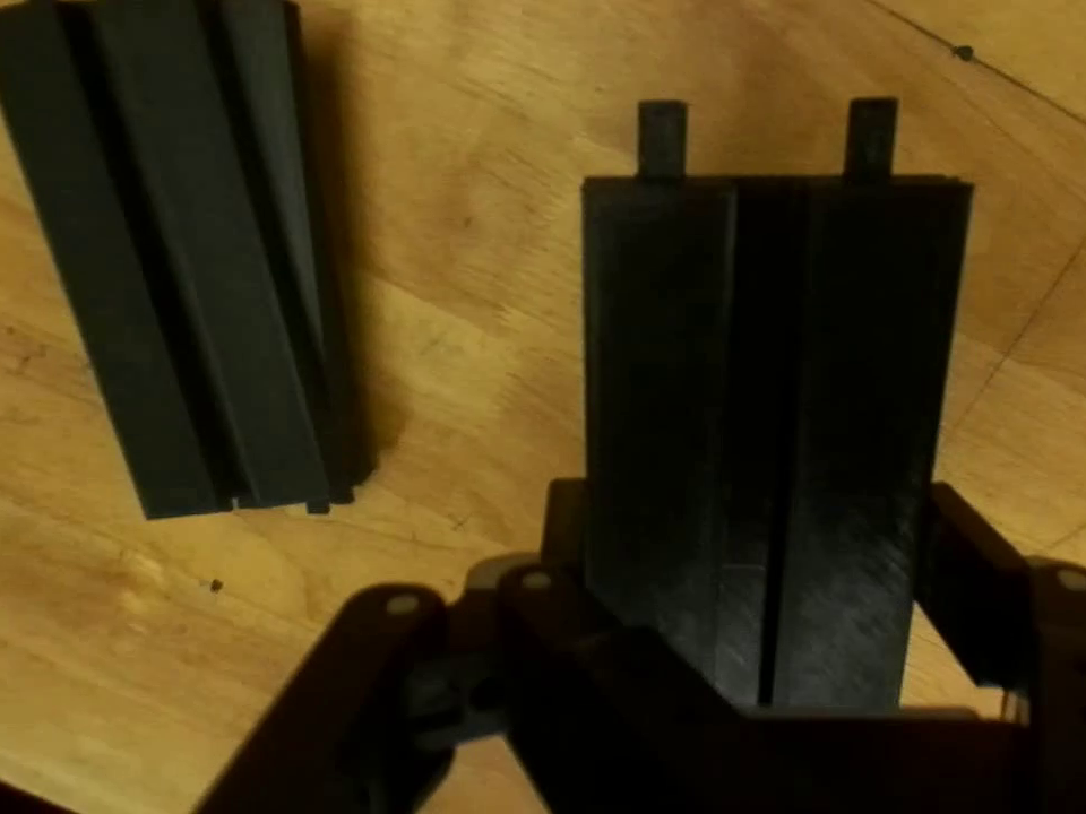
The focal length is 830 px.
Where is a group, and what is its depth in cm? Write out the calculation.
Location: (187, 248)
Edge pixels: (57, 273), (317, 232)
Size in pixels = √((317 − 57)² + (273 − 232)²) = 263 px
Actual size ≈ 7.5 cm
Depth = focal length × actual size ÷ size in pixels = 830 × 7.5 ÷ 263 = 23.7 cm
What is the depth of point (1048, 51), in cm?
26.2
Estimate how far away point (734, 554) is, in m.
0.159
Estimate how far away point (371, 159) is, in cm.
28.6
